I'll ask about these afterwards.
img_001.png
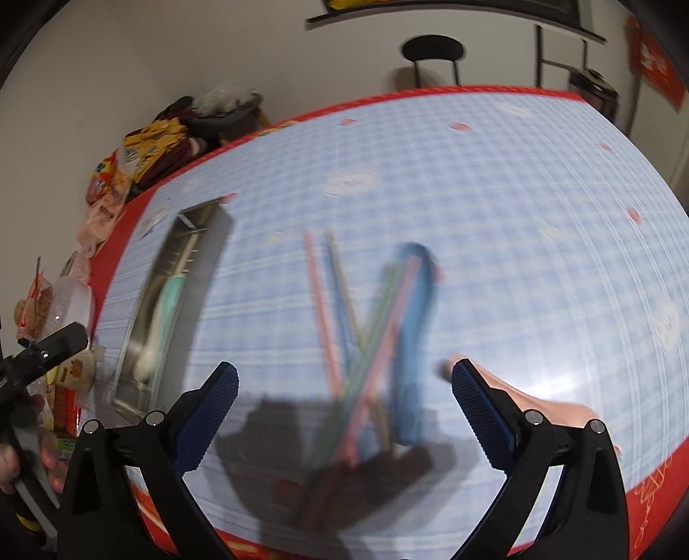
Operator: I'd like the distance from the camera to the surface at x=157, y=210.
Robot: approximately 44.2 cm
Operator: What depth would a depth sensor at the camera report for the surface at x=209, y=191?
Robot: approximately 39.6 cm
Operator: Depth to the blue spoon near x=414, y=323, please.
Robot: approximately 17.8 cm
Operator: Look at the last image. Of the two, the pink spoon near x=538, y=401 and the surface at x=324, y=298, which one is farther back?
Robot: the surface at x=324, y=298
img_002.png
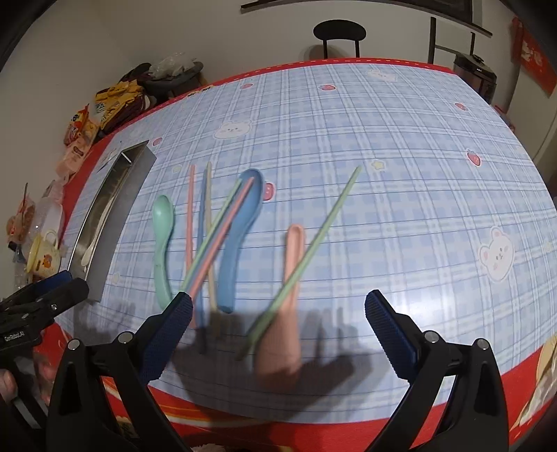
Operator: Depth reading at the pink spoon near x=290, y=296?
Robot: approximately 17.1 cm
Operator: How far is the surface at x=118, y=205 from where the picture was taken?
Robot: approximately 26.2 cm
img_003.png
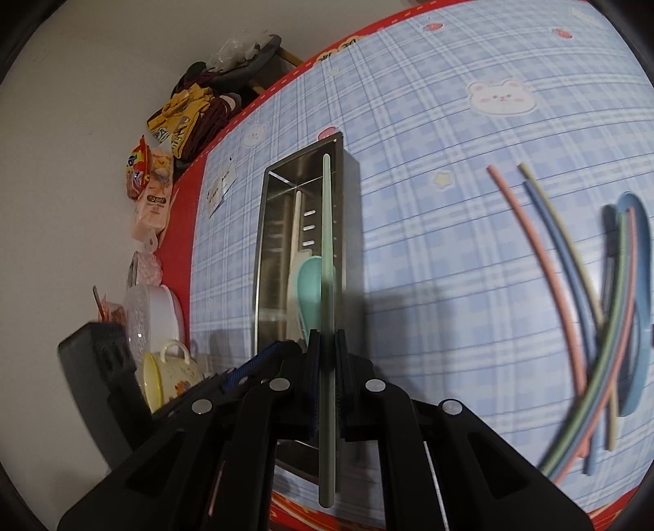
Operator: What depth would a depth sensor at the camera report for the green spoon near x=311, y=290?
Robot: approximately 19.2 cm
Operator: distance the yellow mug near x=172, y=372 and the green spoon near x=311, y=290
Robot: approximately 25.6 cm
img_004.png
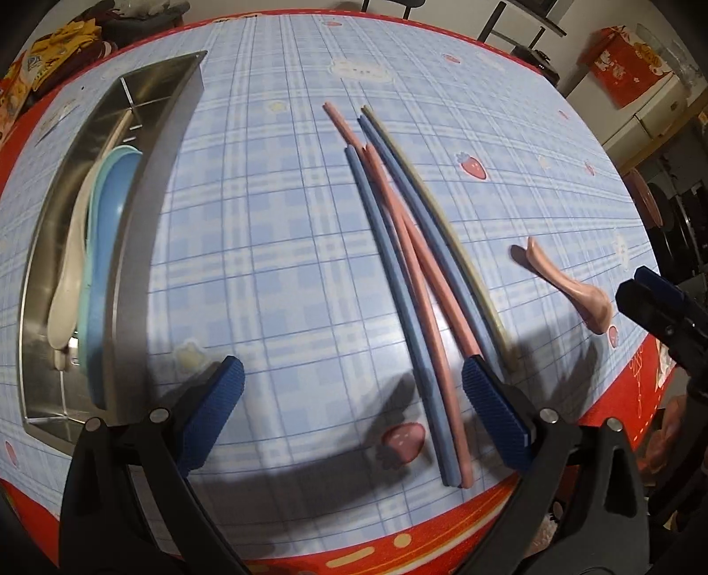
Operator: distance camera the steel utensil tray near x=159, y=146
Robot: approximately 11.3 cm
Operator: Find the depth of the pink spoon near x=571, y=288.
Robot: approximately 17.3 cm
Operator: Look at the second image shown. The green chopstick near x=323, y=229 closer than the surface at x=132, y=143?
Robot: yes
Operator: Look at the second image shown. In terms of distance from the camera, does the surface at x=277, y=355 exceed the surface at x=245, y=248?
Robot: no
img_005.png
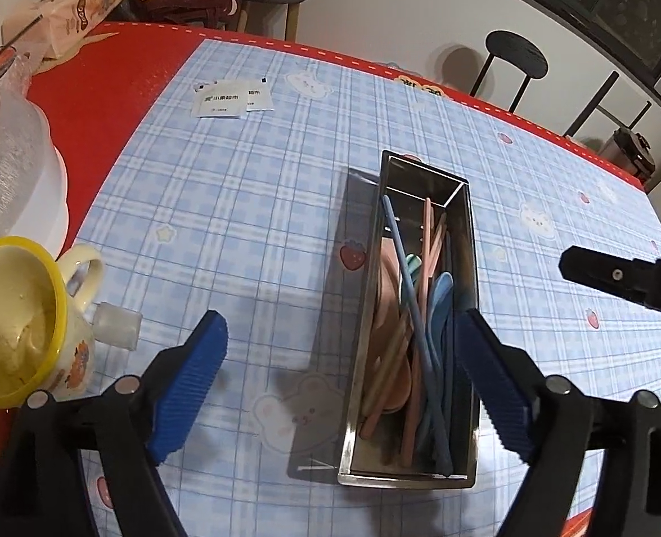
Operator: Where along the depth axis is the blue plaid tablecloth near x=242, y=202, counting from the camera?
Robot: approximately 29.7 cm
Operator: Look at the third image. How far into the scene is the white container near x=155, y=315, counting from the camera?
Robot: approximately 34.3 cm
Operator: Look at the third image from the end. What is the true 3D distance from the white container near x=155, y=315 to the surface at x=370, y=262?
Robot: approximately 35.6 cm
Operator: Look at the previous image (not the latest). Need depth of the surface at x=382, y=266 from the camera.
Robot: approximately 15.2 cm
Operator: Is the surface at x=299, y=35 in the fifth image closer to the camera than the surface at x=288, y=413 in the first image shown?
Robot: no
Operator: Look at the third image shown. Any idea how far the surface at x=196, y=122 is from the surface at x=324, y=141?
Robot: approximately 60.4 cm
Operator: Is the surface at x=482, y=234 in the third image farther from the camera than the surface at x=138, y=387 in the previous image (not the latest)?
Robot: yes
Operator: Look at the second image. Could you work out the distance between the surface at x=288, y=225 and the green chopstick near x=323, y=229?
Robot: approximately 3.5 cm
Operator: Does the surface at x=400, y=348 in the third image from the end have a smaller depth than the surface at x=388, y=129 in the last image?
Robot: yes
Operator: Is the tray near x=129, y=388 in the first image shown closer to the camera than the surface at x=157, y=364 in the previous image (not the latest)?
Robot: no
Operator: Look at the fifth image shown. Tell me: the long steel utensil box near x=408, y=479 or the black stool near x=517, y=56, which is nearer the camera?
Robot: the long steel utensil box
